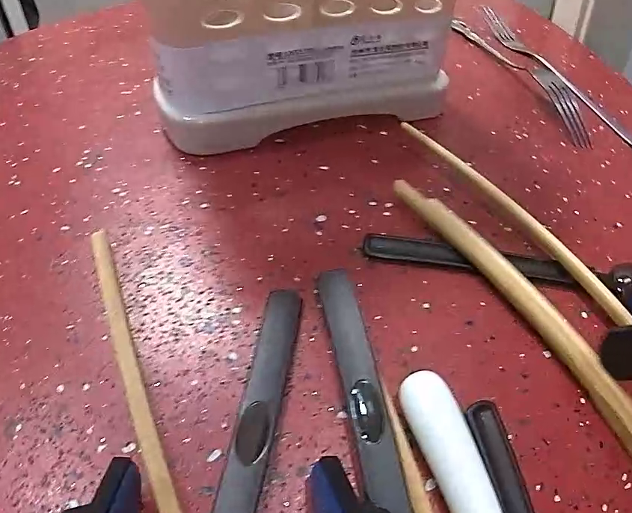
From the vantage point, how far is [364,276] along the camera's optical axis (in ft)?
0.553

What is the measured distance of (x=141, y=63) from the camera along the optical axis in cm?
28.8

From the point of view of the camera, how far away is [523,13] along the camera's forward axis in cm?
42.3

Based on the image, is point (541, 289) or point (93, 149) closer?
point (541, 289)

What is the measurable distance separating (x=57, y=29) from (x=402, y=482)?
0.474m

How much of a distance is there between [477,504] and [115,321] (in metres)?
0.131

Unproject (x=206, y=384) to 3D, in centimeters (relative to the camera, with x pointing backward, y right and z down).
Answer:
(-13.7, -3.4, 4.0)

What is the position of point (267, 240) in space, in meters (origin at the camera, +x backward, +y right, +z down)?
(-0.177, -0.018, -0.006)

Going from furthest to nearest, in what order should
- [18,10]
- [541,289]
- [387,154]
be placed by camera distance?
[18,10]
[387,154]
[541,289]

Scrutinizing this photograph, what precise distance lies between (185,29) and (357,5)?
0.073 metres

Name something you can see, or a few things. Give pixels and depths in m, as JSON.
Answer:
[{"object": "bamboo chopstick", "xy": [138, 392], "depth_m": 0.132}, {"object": "white-handled utensil", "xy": [460, 475], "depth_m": 0.112}, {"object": "beige utensil holder", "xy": [295, 34], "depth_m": 0.182}, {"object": "grey-handled spoon", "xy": [243, 452], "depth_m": 0.118}]

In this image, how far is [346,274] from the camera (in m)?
0.168

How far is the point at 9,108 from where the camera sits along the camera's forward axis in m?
0.260

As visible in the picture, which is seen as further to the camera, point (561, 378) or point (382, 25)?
point (382, 25)

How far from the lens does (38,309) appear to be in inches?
5.94

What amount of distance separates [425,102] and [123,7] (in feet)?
1.103

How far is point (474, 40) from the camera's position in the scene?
1.084ft

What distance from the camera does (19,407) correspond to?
125mm
